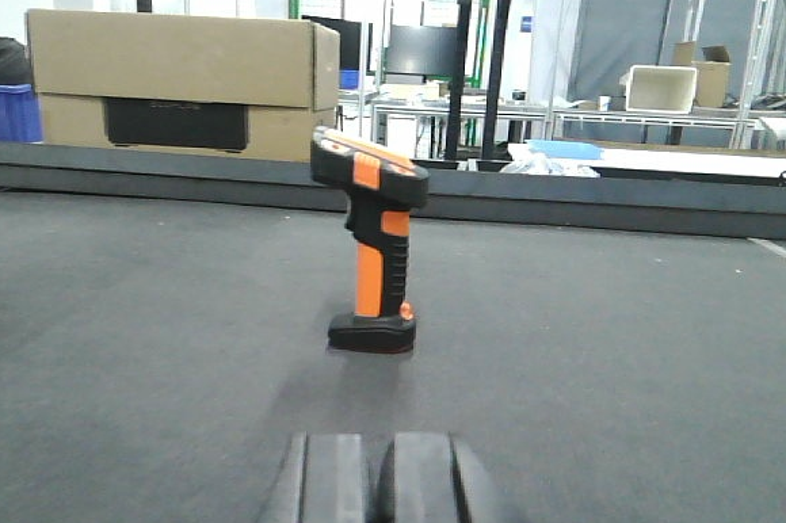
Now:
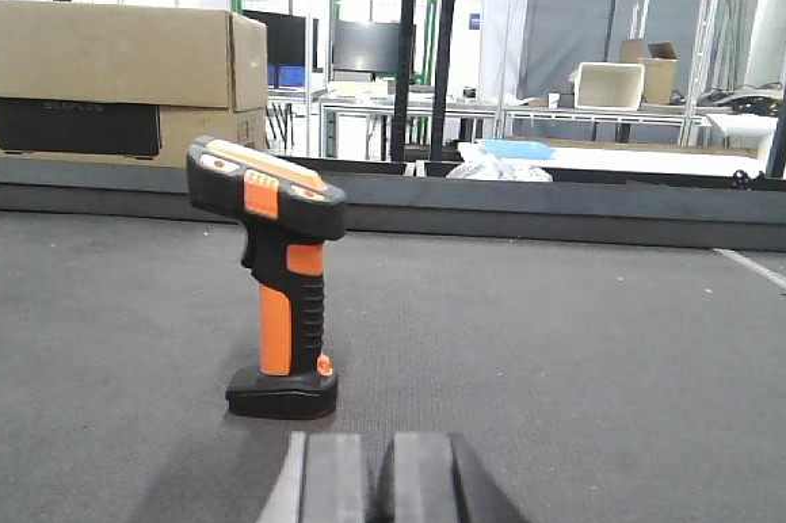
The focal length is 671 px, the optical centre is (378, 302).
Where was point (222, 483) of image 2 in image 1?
[332, 390]
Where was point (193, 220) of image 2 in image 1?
[275, 206]
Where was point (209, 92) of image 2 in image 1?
[292, 94]
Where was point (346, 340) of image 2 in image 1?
[416, 300]
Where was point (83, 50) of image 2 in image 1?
[185, 57]
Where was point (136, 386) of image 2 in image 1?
[254, 326]
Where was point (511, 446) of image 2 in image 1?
[557, 376]
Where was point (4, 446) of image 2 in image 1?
[165, 361]
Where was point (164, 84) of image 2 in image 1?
[253, 86]
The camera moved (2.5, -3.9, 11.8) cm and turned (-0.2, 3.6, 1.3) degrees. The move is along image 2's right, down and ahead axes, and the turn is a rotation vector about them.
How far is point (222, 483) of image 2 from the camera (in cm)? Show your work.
Match in image 1: (332, 390)
Lens distortion: small
With the camera's turn undone = (332, 390) rotated by (0.2, -3.6, -1.3) degrees = (291, 390)
Shift in y = 390 - 483 = -93 px
Pixels from centre = 390 - 302 = 88 px
Depth = (focal length * move down - pixels from centre * move ahead) / shift = (671 * (-3.9) - 88 * 11.8) / (-93) = (-2616.9 - 1038.4) / (-93) = -3655.3 / (-93) = 39.3 cm
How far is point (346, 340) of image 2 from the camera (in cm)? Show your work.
Match in image 1: (416, 300)
Lens distortion: small
With the camera's turn undone = (416, 300) rotated by (0.2, -3.6, -1.3) degrees = (374, 297)
Shift in y = 297 - 340 = -43 px
Pixels from centre = 297 - 302 = -5 px
Depth = (focal length * move down - pixels from centre * move ahead) / shift = (671 * (-3.9) - (-5) * 11.8) / (-43) = (-2616.9 - (-59)) / (-43) = -2557.9 / (-43) = 59.5 cm
